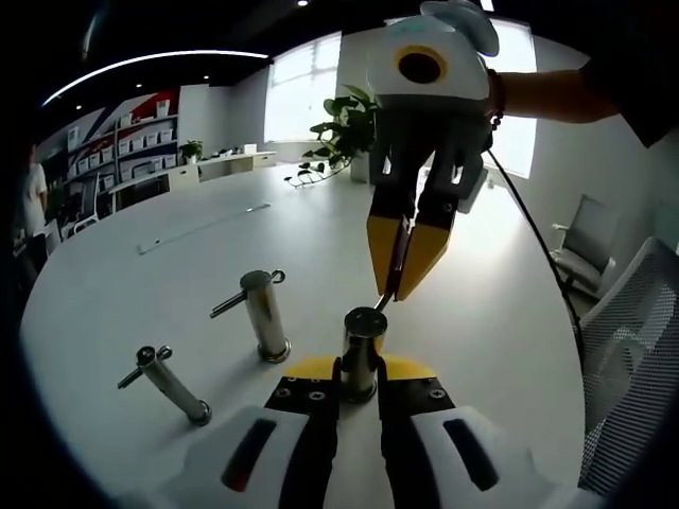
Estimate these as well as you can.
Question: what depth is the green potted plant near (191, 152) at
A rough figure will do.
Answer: I'd say 2256 millimetres.

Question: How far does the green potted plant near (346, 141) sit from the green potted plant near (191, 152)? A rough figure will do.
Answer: 2990 millimetres or so.

